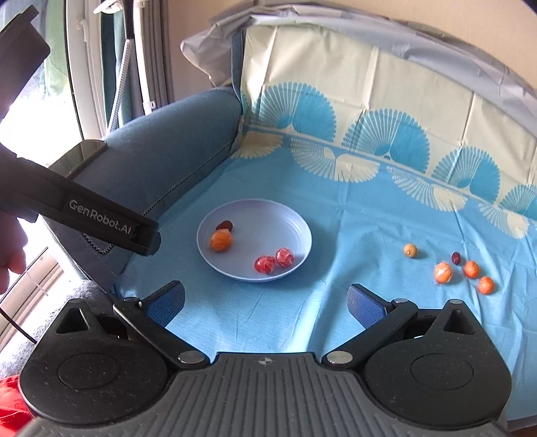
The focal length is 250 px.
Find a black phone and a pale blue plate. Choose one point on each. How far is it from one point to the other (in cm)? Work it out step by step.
Black phone: pixel (82, 156), depth ≈ 33.9 cm
Pale blue plate: pixel (269, 222), depth ≈ 47.9 cm
Difference in the image plane ≈ 34.3 cm
Depth difference = 47.9 − 33.9 = 14.0 cm
Distance = √(difference in the image plane² + depth difference²) = √(34.3² + 14.0²) = 37.0 cm
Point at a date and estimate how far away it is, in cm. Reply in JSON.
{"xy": [455, 258], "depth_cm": 41.0}
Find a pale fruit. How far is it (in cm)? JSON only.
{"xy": [410, 250], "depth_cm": 42.0}
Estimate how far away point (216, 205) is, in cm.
50.8
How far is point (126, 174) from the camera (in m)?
0.383
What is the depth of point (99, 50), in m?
0.680
